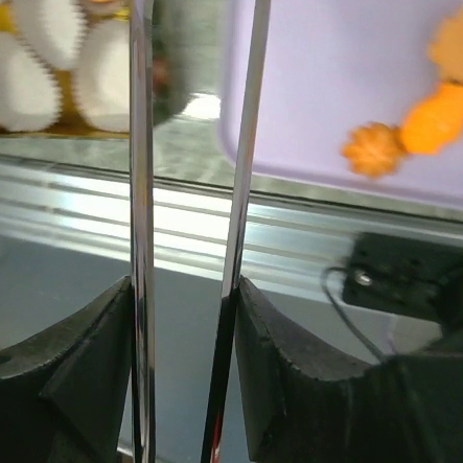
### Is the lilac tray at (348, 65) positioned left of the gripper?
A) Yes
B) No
B

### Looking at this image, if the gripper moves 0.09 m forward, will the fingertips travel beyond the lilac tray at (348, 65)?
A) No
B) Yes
A

